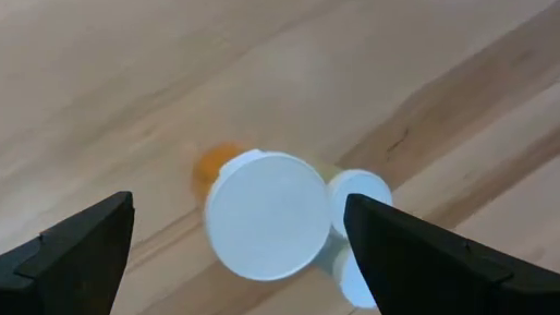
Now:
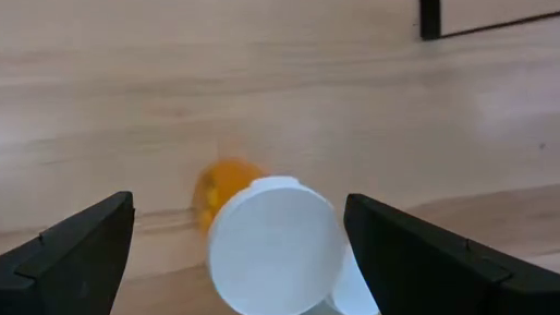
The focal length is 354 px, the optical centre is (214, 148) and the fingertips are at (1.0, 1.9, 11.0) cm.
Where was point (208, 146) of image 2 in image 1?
[187, 148]
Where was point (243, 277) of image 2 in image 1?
[245, 248]
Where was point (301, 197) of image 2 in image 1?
[272, 161]
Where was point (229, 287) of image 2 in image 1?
[235, 260]
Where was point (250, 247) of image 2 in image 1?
[245, 222]
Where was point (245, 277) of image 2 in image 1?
[247, 247]
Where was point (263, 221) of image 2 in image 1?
[248, 194]
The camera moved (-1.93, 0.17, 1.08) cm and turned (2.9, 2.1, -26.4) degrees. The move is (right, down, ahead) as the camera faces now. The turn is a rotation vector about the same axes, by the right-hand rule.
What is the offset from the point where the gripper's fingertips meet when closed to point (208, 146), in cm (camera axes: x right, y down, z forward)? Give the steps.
Same point in image 1: (187, 148)
Lens distortion: small
Corrected for the turn = (187, 148) rotated by (-2.9, -2.1, 26.4) degrees = (173, 150)
Parallax in x = 173 - 208 = -35 px
Pixels from centre = 173 - 214 = -41 px
Depth = (focal length × move right - pixels from centre × move ahead) / parallax = (354 × (-1.93) - (-41) × 1.08) / (-35) = (-683.22 - (-44.28)) / (-35) = -638.94 / (-35) = 18.3 cm
Right of the camera = (x - centre x) × depth / focal length = (208 - 214) × 18.3 / 354 = -0.3 cm
Down from the camera = (y - centre y) × depth / focal length = (146 - 148) × 18.3 / 354 = -0.1 cm
Offset = (right, down, depth) - fingertips = (-0.3, -0.1, 18.3) - (1.0, 1.9, 11.0) = (-1.3, -2.0, 7.3) cm
Would closing now pinch that exact spot? no
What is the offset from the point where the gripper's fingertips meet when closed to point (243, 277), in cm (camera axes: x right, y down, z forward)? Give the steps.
Same point in image 1: (245, 248)
Lens distortion: small
Corrected for the turn = (245, 248) rotated by (-2.9, -2.1, 26.4) degrees = (180, 268)
Parallax in x = 180 - 243 = -63 px
Pixels from centre = 180 - 214 = -34 px
Depth = (focal length × move right - pixels from centre × move ahead) / parallax = (354 × (-1.93) - (-34) × 1.08) / (-63) = (-683.22 - (-36.72)) / (-63) = -646.5 / (-63) = 10.3 cm
Right of the camera = (x - centre x) × depth / focal length = (243 - 214) × 10.3 / 354 = 0.8 cm
Down from the camera = (y - centre y) × depth / focal length = (277 - 148) × 10.3 / 354 = 3.8 cm
Offset = (right, down, depth) - fingertips = (0.8, 3.8, 10.3) - (1.0, 1.9, 11.0) = (-0.2, 1.9, -0.7) cm
Would closing now pinch that exact spot? maybe
